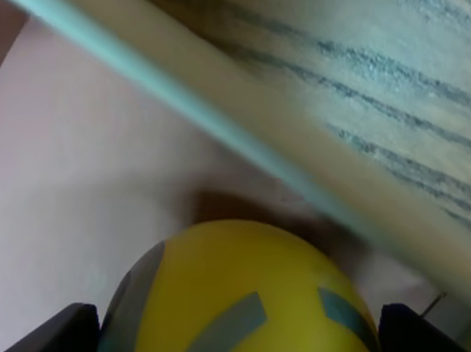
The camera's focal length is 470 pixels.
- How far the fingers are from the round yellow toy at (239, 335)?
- 0.7 inches away.
